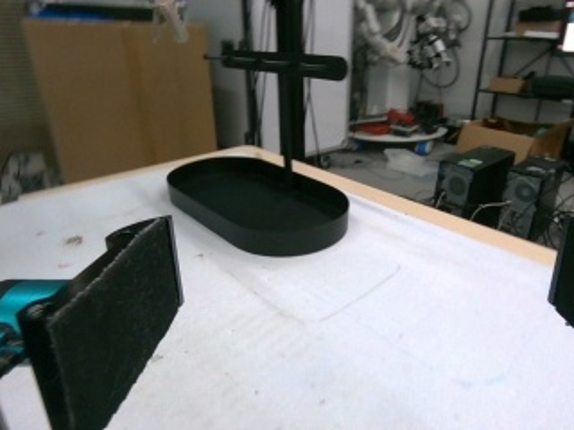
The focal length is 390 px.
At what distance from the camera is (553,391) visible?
0.806 ft

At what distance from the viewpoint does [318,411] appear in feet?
0.81

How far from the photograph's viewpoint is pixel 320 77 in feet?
1.38

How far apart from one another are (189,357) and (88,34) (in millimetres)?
1754

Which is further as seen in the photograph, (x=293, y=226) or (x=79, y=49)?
(x=79, y=49)

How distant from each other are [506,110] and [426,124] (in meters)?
0.61

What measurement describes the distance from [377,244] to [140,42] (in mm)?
1713

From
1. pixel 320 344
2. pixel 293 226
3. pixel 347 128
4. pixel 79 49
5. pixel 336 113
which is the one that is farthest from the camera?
pixel 347 128

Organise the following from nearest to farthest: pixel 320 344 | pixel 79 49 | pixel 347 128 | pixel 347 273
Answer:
pixel 320 344 → pixel 347 273 → pixel 79 49 → pixel 347 128

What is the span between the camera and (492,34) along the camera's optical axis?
8.887ft

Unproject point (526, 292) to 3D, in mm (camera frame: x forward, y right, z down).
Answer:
(341, 222, 72)

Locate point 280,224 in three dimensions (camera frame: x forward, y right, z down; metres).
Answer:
(0.485, -0.006, 0.012)

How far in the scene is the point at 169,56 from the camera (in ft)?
6.09

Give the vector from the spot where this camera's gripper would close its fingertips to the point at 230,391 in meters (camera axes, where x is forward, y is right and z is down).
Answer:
(0.155, -0.056, 0.113)

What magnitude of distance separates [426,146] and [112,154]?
201.1 centimetres

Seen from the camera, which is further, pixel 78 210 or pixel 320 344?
pixel 78 210

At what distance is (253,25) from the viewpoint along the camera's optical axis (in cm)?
188.0

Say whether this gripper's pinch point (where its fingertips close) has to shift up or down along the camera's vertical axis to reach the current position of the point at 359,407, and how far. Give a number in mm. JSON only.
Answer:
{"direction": "down", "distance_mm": 118}

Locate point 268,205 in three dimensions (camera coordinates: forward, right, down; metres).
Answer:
(0.537, -0.024, -0.013)

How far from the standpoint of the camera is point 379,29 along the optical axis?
2.56 meters

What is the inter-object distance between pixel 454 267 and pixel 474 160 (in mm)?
1389

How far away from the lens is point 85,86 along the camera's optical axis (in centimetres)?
170.1

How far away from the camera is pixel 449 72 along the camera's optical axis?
118.98 inches

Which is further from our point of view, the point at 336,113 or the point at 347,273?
the point at 336,113

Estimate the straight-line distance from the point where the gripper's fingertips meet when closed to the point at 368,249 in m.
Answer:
0.32

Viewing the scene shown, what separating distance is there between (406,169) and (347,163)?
393 mm

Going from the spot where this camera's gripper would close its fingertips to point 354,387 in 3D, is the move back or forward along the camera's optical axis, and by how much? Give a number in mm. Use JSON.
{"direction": "forward", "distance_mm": 151}
